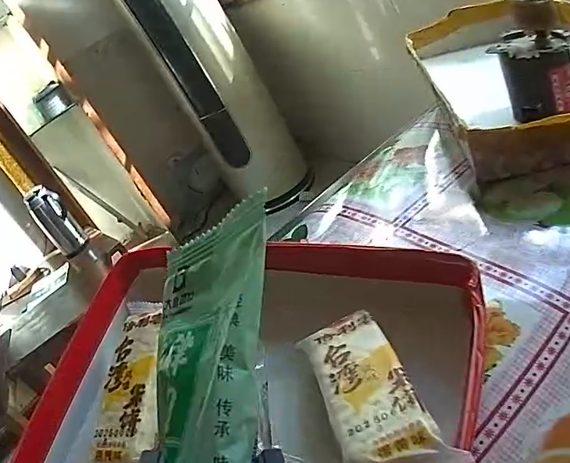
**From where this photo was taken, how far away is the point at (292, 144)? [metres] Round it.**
Along the camera's viewing axis, the point at (292, 144) is 2.0 metres out.

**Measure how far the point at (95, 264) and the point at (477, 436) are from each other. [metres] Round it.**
A string stretched from the point at (95, 264) to the point at (477, 436) would measure 1.4 metres.

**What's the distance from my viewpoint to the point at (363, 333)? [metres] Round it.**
The point at (363, 333) is at a depth of 0.2 metres.

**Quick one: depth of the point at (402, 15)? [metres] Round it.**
The estimated depth of the point at (402, 15) from the camera is 1.4 metres.

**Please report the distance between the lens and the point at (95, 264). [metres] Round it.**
Measured from the camera, the point at (95, 264) is 1.4 metres away.

